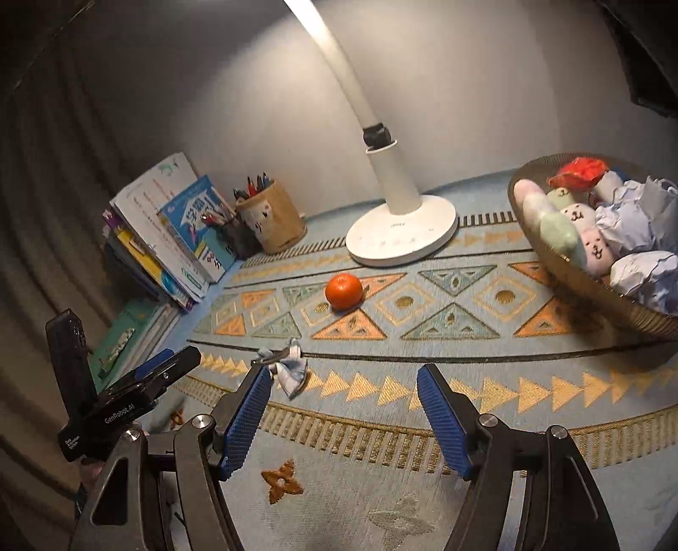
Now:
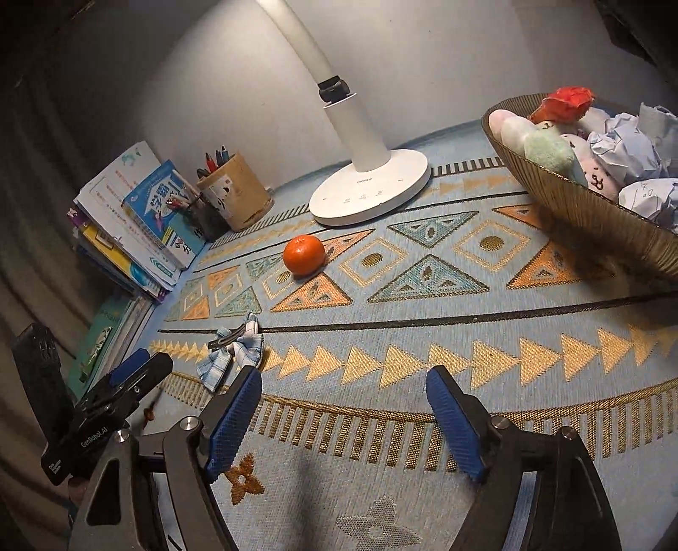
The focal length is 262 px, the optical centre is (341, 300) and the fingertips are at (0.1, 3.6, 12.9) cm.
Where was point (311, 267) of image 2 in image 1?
[351, 303]
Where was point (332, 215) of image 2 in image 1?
[369, 256]
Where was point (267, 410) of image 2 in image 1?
[308, 424]
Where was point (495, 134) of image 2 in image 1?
[518, 203]
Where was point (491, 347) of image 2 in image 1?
[497, 383]
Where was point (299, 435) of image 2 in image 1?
[338, 445]
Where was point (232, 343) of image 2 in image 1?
[275, 364]
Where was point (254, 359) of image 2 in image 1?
[298, 380]
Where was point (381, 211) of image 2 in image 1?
[413, 257]
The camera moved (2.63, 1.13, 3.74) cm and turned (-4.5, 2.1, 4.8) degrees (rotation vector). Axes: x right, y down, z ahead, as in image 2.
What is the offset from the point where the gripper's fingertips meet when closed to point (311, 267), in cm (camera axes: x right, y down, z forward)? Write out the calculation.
Same point in image 1: (351, 303)
Lens distortion: small
With the camera's turn undone = (351, 303) rotated by (4.5, -2.1, -4.8) degrees = (341, 282)
Shift in x = 341 - 311 = 30 px
Pixels from centre = 341 - 341 = 0 px
Depth = (focal length * move right - pixels from centre * move ahead) / shift = (262 * 2.63 - 0 * 3.74) / 30 = (689.06 - 0) / 30 = 689.06 / 30 = 23.0 cm
Right of the camera = (x - centre x) * depth / focal length = (311 - 341) * 23.0 / 262 = -2.6 cm
Down from the camera = (y - centre y) * depth / focal length = (267 - 300) * 23.0 / 262 = -2.9 cm
Offset = (right, down, depth) - fingertips = (-2.6, -2.9, 23.0) - (0.1, 3.6, 12.9) = (-2.7, -6.5, 10.1) cm
Between the fingers? no
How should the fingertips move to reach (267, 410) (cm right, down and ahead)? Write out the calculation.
Same point in image 1: (308, 424)
Lens distortion: too large to triangulate
Depth ≈ 17.1 cm
Right of the camera ≈ -5.3 cm
Down from the camera ≈ 7.9 cm
Offset = (right, down, depth) - fingertips = (-5.3, 7.9, 17.1) - (0.1, 3.6, 12.9) = (-5.4, 4.3, 4.2) cm
Between the fingers? no
